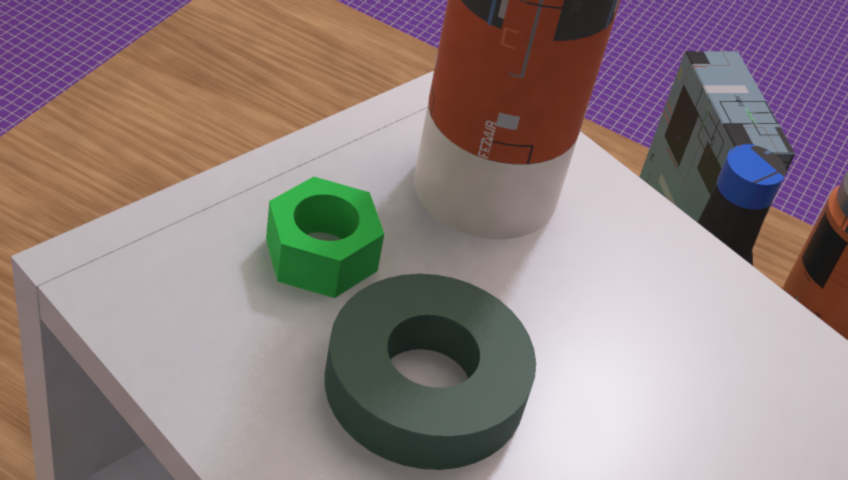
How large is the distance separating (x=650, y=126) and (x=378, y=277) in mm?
1979

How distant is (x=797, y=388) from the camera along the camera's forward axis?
47.4cm

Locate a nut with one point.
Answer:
(328, 217)

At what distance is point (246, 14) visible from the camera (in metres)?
1.05

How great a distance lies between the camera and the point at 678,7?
8.847 feet

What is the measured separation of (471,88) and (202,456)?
159mm

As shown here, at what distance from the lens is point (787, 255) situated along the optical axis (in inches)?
37.26

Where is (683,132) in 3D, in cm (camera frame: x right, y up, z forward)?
(15.9, 6.6, 78.6)

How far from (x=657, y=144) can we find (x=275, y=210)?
41.2 centimetres

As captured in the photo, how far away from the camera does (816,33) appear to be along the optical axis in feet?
8.88

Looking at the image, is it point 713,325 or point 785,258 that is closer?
point 713,325

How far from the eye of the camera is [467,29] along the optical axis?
1.472ft

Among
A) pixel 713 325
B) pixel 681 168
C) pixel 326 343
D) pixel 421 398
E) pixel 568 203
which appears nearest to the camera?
pixel 421 398

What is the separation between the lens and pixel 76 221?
86.4 centimetres

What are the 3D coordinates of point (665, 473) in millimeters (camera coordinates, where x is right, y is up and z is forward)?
(82, -80, 438)

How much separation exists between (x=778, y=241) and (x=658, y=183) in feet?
0.58

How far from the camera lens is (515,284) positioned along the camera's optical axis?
490 millimetres

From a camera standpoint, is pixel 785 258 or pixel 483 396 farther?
pixel 785 258
